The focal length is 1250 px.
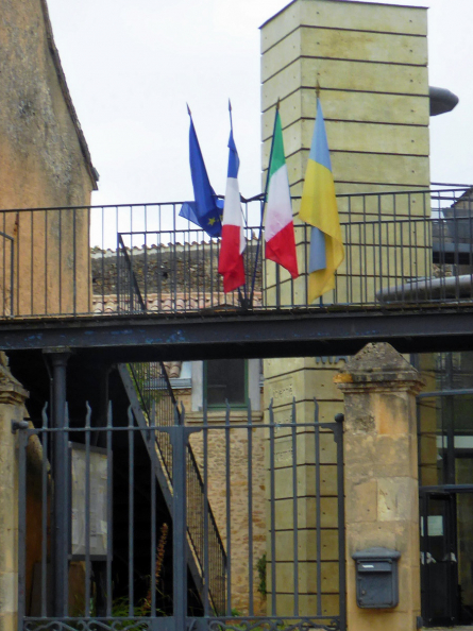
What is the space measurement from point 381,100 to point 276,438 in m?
5.49

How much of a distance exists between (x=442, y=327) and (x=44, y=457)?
4281 mm

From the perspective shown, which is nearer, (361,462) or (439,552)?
(361,462)

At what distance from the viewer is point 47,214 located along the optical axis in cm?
1369

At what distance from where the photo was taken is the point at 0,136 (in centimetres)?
1268

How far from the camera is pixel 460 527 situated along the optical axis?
57.5 feet

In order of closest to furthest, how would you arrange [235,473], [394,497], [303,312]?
[394,497]
[303,312]
[235,473]

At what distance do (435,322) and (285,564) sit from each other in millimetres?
8176

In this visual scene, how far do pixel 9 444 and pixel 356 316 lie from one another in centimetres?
385

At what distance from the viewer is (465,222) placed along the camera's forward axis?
19.0 m

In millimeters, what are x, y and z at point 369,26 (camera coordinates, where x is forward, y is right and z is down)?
(19269, 2060, -4492)

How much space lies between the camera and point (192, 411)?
833 inches

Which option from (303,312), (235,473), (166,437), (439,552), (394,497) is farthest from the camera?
(235,473)

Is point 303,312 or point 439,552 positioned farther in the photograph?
point 439,552

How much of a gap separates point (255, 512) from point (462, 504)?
3.74 m

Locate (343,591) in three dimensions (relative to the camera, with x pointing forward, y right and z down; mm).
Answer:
(8148, 697, 1792)

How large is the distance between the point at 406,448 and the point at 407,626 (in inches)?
43.7

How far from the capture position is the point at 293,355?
12167mm

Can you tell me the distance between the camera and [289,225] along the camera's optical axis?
461 inches

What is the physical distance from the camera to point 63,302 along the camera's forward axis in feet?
47.5

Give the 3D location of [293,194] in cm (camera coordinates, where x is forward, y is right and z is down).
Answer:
(1884, 87, -183)

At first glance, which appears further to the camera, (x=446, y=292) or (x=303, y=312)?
(x=446, y=292)

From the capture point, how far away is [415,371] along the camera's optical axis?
8047 mm
